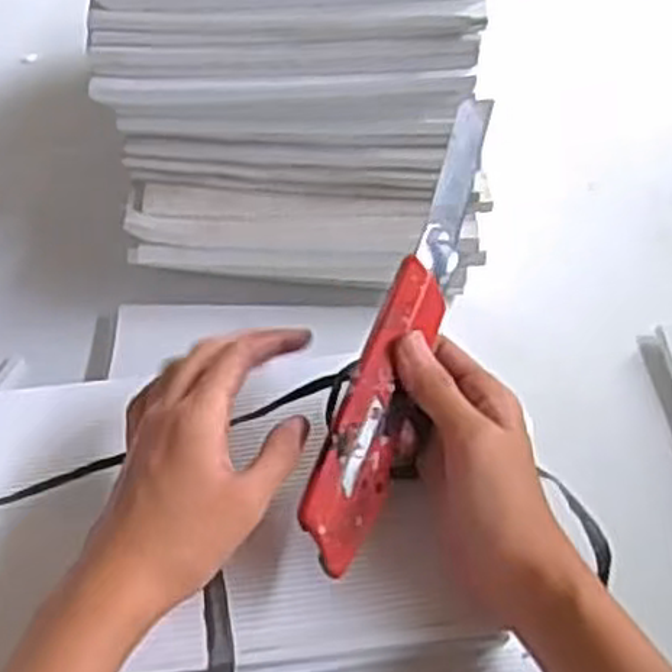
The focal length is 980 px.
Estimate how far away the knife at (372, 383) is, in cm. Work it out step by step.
Edges: (485, 99), (323, 571)
Physical span across the line of sight ≈ 21.3 cm
Span in the image = sqrt((485 - 323)^2 + (571 - 99)^2) = 499 px
Distance from the camera = focal length * physical span / span in the image = 980 * 21.3 / 499 = 41.8 cm
